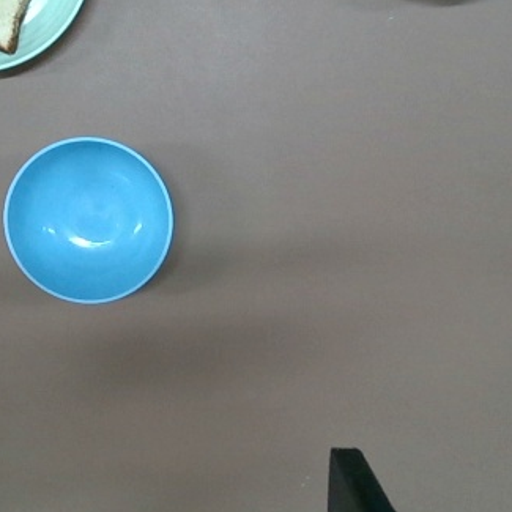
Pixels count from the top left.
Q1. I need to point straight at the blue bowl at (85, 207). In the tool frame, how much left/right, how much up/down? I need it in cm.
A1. 8.0 cm to the left and 5.1 cm up

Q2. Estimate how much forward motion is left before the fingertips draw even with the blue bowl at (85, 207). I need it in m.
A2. ~0.364 m

